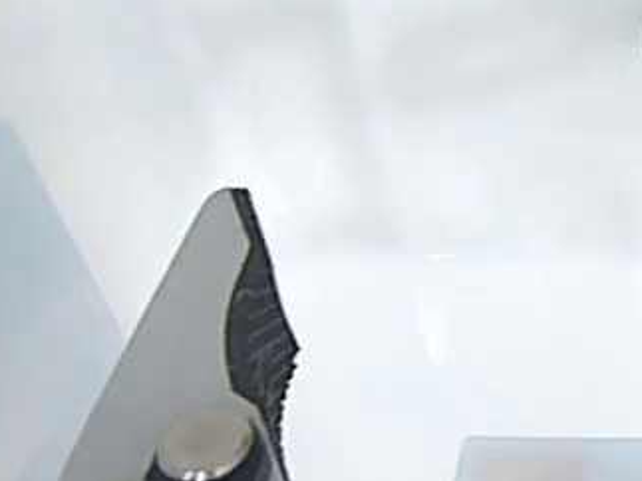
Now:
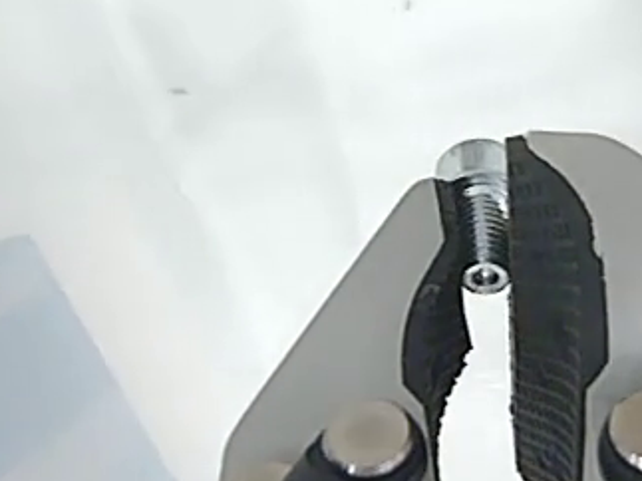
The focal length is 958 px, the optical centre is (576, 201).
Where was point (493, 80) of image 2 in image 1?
out of view
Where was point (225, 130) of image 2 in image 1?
out of view
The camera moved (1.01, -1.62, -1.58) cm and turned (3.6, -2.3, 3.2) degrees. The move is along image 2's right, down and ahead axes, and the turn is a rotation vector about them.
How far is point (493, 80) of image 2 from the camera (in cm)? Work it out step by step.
Same point in image 1: out of view, so can't triangulate
Depth ≈ 19.0 cm
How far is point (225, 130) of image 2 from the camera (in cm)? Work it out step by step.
Same point in image 1: out of view, so can't triangulate
Depth ≈ 20.3 cm
